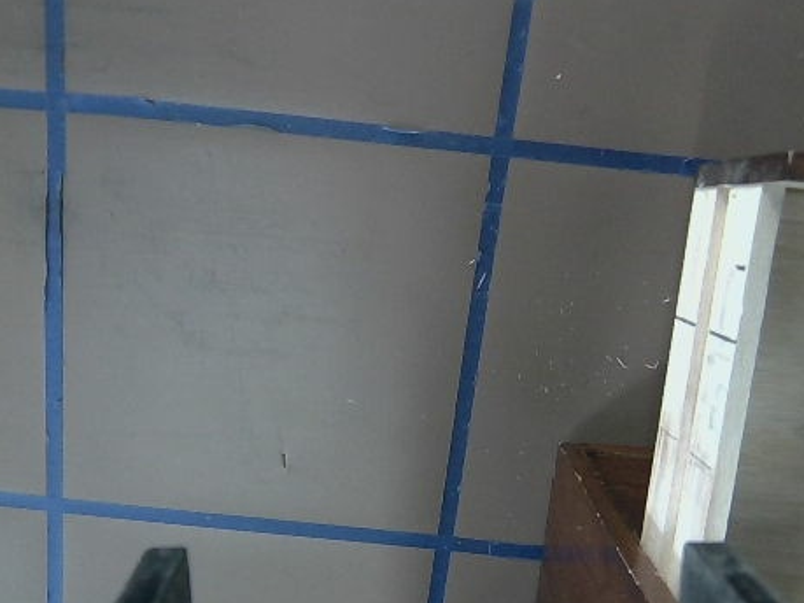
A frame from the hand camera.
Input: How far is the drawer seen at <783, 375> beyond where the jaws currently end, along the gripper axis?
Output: ~192 millimeters.
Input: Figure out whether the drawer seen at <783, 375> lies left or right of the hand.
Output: Right.
